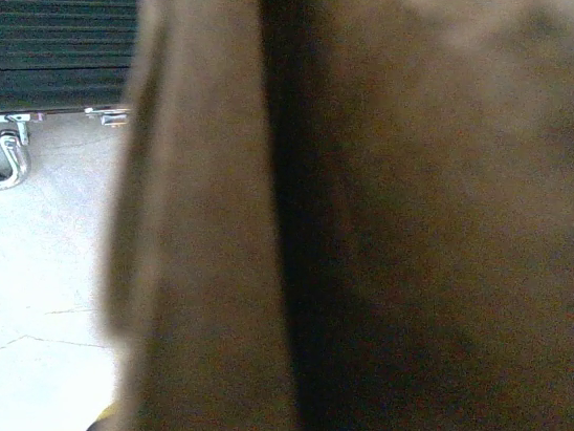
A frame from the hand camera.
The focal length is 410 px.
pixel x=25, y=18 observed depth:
158 mm
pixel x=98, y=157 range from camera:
237 mm
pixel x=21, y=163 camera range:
210 mm
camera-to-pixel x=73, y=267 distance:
241 mm
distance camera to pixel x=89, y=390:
255 mm
